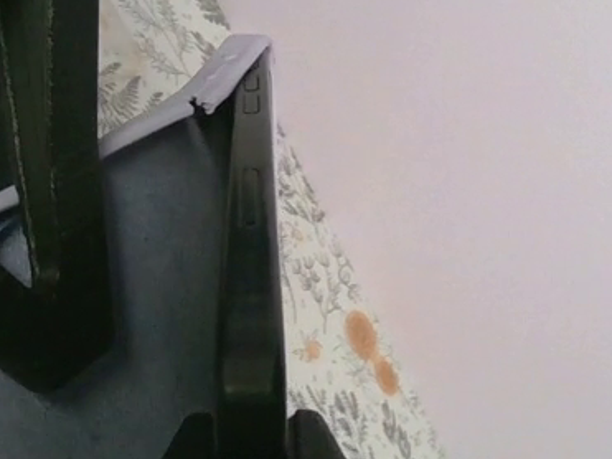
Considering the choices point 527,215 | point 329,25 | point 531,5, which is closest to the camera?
point 531,5

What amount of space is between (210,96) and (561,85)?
40.1 cm

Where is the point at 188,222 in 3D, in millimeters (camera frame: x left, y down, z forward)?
(21, -1, 124)

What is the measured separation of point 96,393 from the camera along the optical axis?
0.107 m

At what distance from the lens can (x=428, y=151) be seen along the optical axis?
1.796 feet

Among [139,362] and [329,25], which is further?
[329,25]

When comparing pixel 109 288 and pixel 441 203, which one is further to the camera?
pixel 441 203

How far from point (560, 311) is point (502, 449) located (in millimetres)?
131

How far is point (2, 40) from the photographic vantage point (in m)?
0.101

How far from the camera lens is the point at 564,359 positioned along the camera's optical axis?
1.763 feet

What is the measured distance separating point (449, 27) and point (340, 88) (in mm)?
101

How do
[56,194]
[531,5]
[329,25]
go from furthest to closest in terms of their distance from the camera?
[329,25]
[531,5]
[56,194]

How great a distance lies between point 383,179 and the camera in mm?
573

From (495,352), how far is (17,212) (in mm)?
504

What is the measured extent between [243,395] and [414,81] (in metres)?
0.481

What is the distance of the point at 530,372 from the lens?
554 mm

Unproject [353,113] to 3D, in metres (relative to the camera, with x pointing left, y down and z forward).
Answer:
(-0.037, -0.093, 0.570)

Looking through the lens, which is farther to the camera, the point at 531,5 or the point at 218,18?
the point at 218,18

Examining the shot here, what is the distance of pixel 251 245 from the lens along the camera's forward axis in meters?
0.105

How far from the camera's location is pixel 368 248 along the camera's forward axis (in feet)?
1.961

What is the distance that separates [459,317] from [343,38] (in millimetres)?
237

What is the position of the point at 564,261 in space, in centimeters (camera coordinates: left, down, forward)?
(-18.2, 2.2, 51.8)

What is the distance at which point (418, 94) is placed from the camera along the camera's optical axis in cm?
53.9
